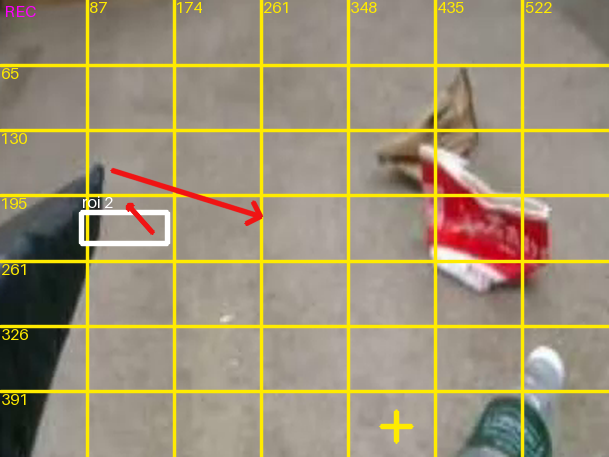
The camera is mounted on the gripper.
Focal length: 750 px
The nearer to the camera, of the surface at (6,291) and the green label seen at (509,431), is the surface at (6,291).
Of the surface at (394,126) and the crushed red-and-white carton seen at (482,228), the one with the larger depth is the surface at (394,126).
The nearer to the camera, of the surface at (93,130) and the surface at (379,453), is the surface at (379,453).
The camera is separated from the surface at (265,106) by 1.151 meters.
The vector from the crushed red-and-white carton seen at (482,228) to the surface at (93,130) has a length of 0.629 meters.
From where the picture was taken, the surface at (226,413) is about 0.684 meters away.
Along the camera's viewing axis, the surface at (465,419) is 0.655 meters out.
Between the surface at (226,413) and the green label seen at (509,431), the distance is 0.260 meters.
